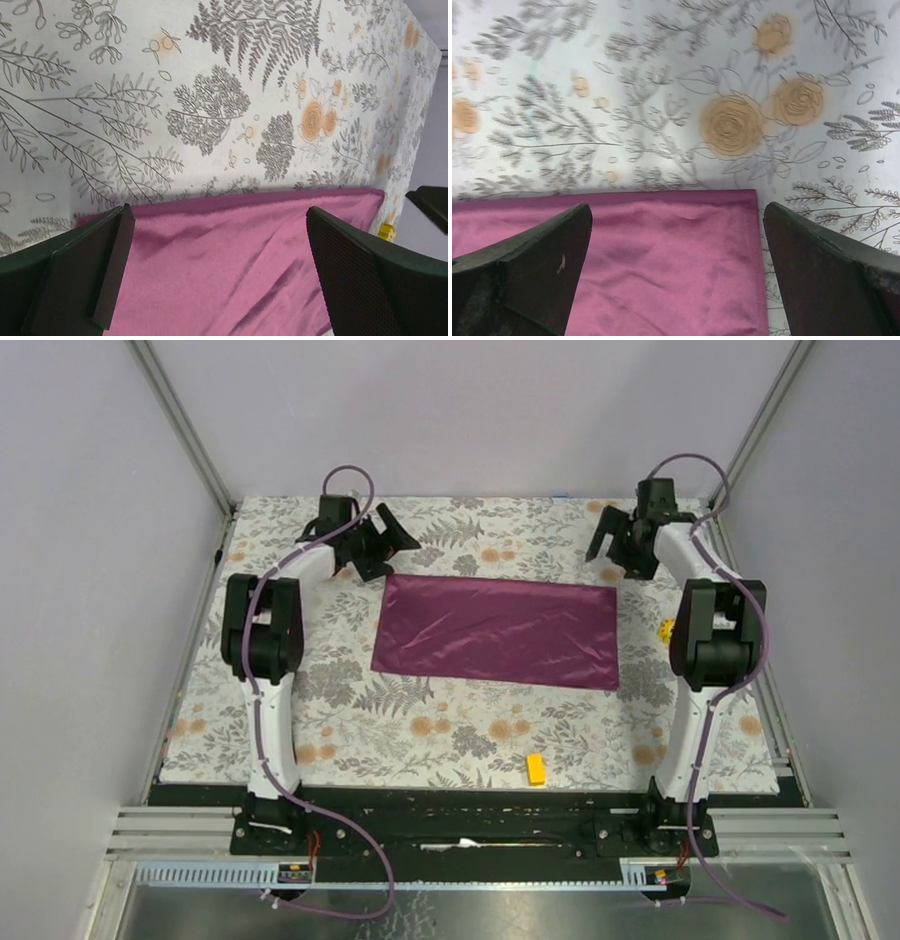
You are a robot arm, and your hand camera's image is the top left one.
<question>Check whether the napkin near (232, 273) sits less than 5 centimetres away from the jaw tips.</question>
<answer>No.</answer>
